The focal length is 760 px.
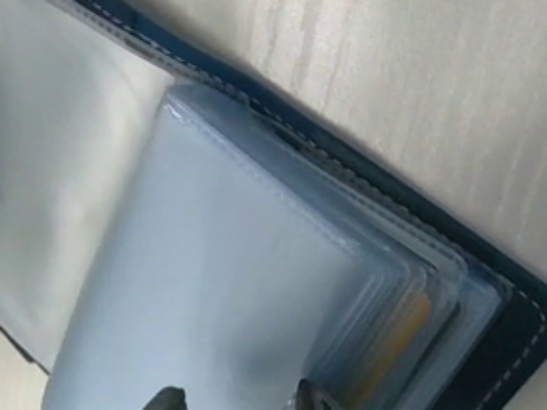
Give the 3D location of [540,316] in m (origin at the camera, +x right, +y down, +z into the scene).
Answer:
(0.045, 0.019, 0.128)

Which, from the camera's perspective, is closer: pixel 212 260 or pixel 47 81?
pixel 212 260

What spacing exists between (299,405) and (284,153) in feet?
0.152

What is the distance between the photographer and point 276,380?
0.471ft

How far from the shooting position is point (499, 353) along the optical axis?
13.2 cm

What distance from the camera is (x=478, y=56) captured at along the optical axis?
0.416 ft

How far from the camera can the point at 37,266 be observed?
19.1 cm

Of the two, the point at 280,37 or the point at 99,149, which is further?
the point at 99,149

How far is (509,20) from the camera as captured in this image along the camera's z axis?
123 mm

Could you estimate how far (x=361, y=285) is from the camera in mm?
130

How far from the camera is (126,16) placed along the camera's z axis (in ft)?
0.531

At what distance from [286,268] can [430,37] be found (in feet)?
0.152

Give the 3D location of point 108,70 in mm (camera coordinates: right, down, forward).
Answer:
(-35, -28, 165)

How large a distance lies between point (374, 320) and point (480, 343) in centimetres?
2.0

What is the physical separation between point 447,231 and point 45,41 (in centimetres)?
10.1

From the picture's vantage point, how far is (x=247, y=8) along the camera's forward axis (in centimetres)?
14.8

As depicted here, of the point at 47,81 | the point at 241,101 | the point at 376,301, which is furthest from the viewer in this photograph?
the point at 47,81

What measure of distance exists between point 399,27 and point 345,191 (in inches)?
1.16

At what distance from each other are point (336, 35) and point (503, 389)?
7.0cm

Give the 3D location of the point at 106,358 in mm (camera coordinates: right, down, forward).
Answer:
(-38, 35, 168)

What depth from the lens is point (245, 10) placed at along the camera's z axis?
149 millimetres

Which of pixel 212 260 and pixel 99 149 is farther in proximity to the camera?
pixel 99 149

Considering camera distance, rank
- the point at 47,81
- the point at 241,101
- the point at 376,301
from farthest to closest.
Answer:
1. the point at 47,81
2. the point at 241,101
3. the point at 376,301
